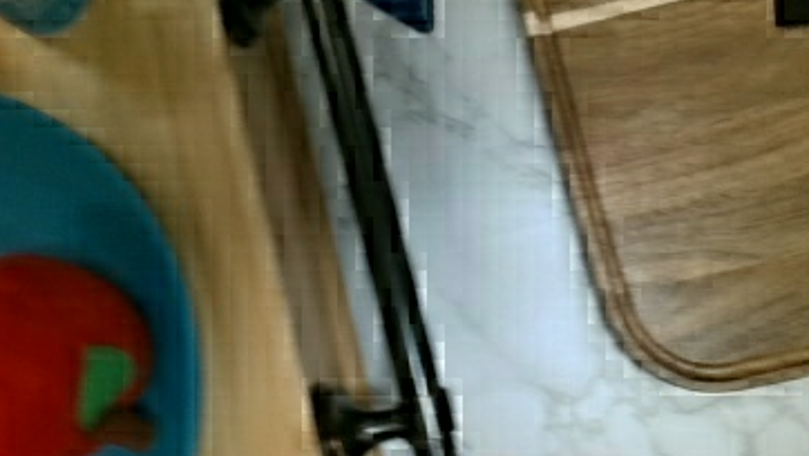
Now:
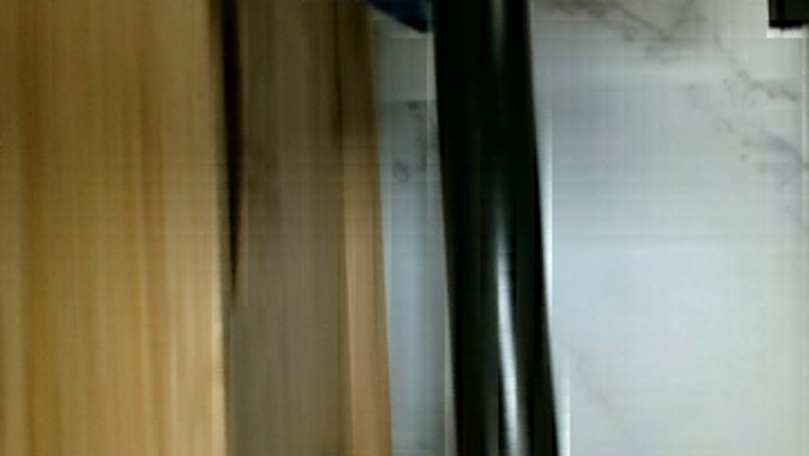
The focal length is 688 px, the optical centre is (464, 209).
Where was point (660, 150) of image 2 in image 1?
[478, 186]
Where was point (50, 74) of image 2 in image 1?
[199, 199]
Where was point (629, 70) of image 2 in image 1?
[454, 147]
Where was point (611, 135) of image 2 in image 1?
[451, 183]
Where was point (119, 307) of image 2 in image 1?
[239, 276]
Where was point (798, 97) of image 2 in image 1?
[544, 144]
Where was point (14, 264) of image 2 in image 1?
[197, 269]
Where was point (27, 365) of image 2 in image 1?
[208, 303]
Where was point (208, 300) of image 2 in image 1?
[270, 267]
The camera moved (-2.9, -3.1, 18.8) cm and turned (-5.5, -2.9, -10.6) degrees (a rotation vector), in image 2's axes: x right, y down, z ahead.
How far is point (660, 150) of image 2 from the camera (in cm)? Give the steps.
Same point in image 1: (478, 186)
Lens distortion: small
Without the rotation = (478, 186) rotated by (5.5, 2.9, 10.6) degrees = (523, 126)
Parallax in x = 523 - 660 = -137 px
Pixels from centre = 523 - 464 = 59 px
Depth = (focal length * move right - pixels from centre * move ahead) / parallax = (688 * (-2.9) - 59 * 18.8) / (-137) = (-1995.2 - 1109.2) / (-137) = -3104.4 / (-137) = 22.7 cm
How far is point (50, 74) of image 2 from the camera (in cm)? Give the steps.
Same point in image 1: (199, 199)
Lens distortion: small
Without the rotation = (199, 199) rotated by (5.5, 2.9, 10.6) degrees = (248, 89)
Parallax in x = 248 - 50 = 198 px
Pixels from centre = 248 - 464 = -216 px
Depth = (focal length * move right - pixels from centre * move ahead) / parallax = (688 * (-2.9) - (-216) * 18.8) / 198 = (-1995.2 - (-4060.8)) / 198 = 2065.6 / 198 = 10.4 cm
